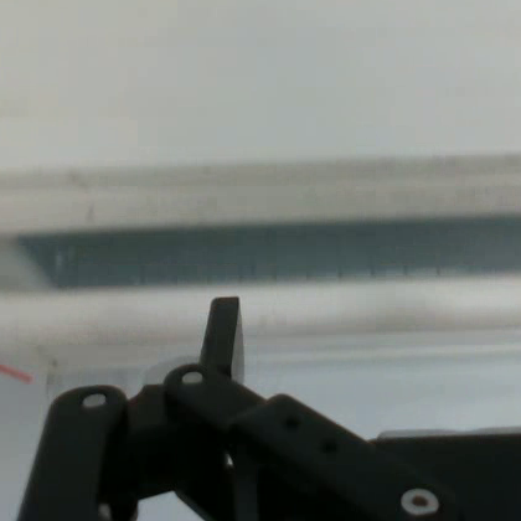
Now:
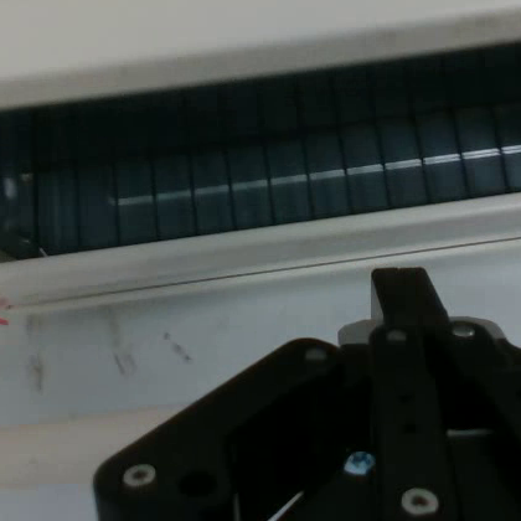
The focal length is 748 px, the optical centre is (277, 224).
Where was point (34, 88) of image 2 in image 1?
[144, 181]
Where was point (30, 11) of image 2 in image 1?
[149, 129]
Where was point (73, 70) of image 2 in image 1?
[175, 172]
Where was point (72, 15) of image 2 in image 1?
[178, 135]
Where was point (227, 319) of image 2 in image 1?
hidden
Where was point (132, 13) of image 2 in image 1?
[220, 137]
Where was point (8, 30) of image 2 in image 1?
[132, 140]
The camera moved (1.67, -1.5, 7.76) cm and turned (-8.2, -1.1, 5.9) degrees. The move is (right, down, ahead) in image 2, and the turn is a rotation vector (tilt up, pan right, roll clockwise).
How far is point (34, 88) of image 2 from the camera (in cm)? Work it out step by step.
Match in image 1: (144, 181)
Lens distortion: small
Without the rotation = (144, 181) rotated by (8.2, 1.1, -5.9) degrees = (147, 86)
Disparity in x = 147 - 34 = 113 px
Pixels from centre = 147 - 277 = -130 px
Depth = (focal length * move right - pixels from centre * move ahead) / disparity = (748 * 1.67 - (-130) * 7.76) / 113 = (1249.16 - (-1008.8)) / 113 = 2257.96 / 113 = 20.0 cm
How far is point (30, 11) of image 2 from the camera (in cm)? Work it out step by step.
Match in image 1: (149, 129)
Lens distortion: small
Without the rotation = (149, 129) rotated by (8.2, 1.1, -5.9) degrees = (145, 32)
Disparity in x = 145 - 30 = 115 px
Pixels from centre = 145 - 277 = -132 px
Depth = (focal length * move right - pixels from centre * move ahead) / disparity = (748 * 1.67 - (-132) * 7.76) / 115 = (1249.16 - (-1024.32)) / 115 = 2273.48 / 115 = 19.8 cm
